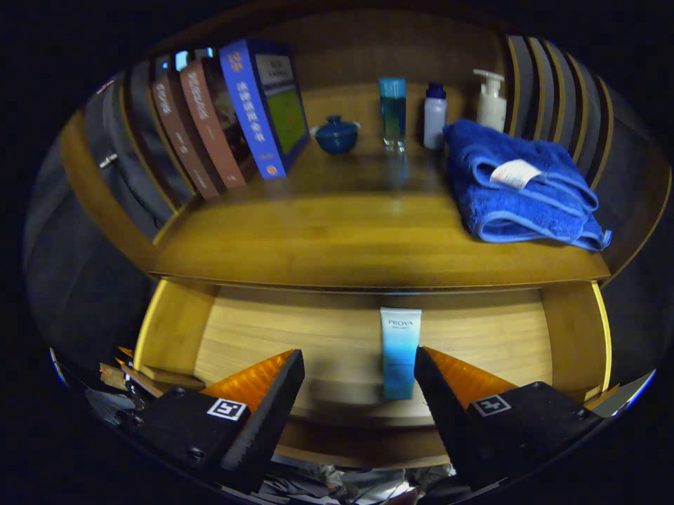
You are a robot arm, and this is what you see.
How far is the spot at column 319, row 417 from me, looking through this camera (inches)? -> About 7.0 in
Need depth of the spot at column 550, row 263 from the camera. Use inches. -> About 5.3 in
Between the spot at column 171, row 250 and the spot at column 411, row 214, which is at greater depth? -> The spot at column 171, row 250
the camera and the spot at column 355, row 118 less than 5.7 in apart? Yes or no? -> No
